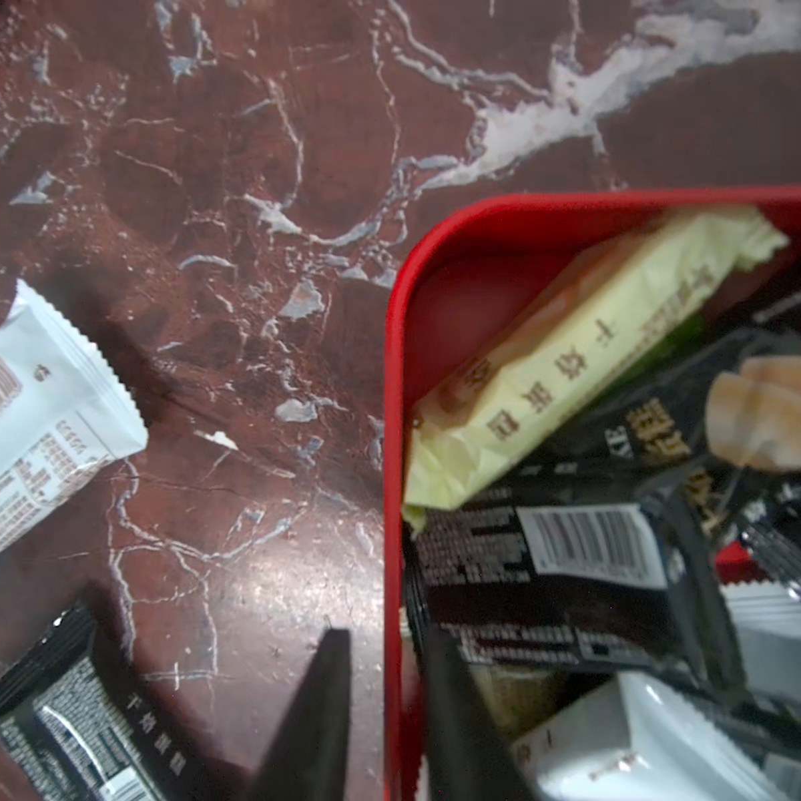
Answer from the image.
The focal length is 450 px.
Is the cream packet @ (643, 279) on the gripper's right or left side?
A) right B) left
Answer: A
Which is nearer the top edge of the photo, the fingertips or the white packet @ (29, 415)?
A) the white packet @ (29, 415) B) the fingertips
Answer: A
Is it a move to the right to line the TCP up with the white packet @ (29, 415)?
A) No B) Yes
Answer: A
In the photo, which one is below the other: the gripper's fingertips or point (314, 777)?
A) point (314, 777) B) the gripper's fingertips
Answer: A
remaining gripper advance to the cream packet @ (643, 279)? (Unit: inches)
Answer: 0.7 in
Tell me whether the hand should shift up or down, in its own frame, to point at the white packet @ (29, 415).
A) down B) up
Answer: B
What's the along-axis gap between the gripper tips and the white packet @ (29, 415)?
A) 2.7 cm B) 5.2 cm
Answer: B
